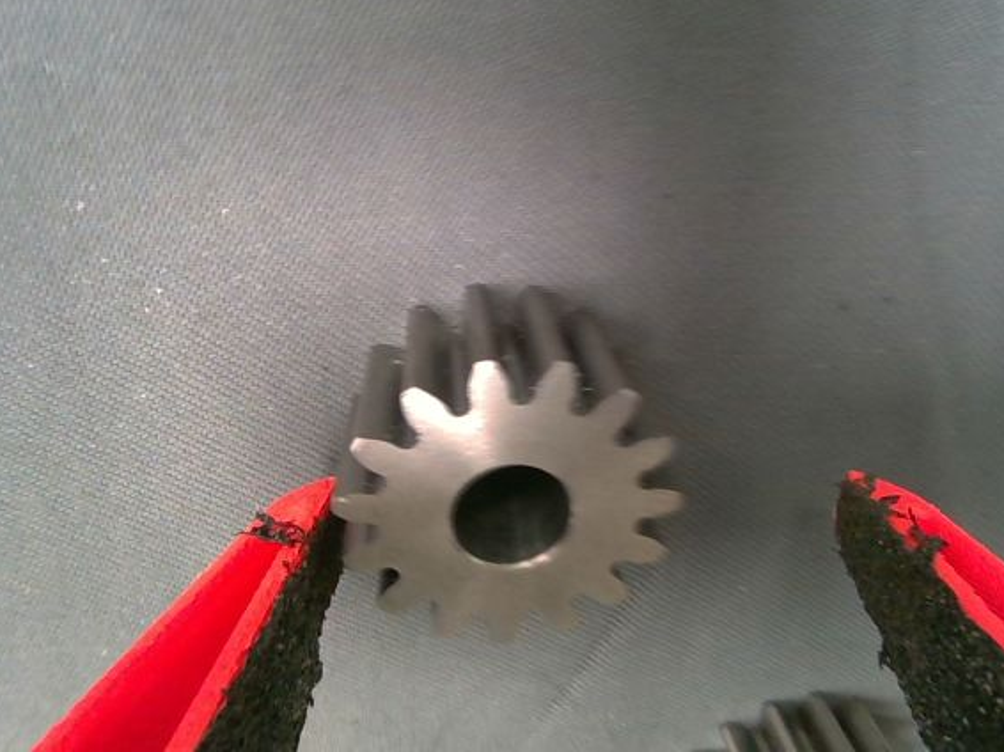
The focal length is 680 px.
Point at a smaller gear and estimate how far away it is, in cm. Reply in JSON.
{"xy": [502, 495], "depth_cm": 8.9}
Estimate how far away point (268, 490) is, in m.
0.10
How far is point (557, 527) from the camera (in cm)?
8.4
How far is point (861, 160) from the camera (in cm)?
9.8
